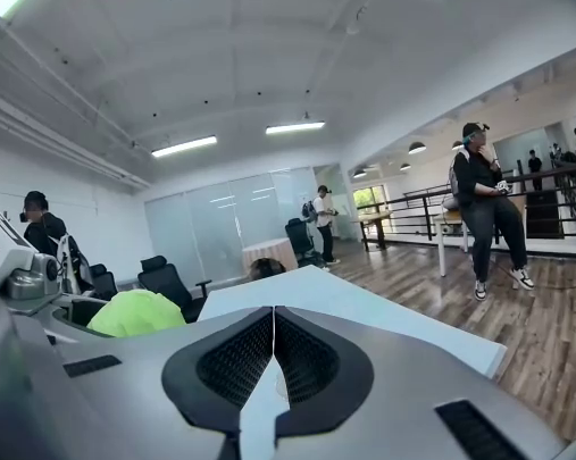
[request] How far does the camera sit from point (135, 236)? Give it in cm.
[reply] 273.2 centimetres.
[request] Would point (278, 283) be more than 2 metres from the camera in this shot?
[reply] No.
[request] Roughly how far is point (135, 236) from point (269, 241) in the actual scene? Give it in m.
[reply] 2.780 metres.
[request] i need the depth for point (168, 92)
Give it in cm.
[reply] 188.9 centimetres.
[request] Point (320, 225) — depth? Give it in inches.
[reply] 132.0 inches.
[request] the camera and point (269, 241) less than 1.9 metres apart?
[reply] No.
